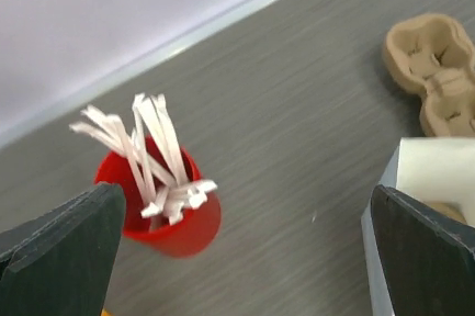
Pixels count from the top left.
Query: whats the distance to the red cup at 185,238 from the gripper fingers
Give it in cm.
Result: 34.6
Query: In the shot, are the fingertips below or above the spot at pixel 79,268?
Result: above
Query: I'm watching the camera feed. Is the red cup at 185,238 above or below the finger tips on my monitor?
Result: below
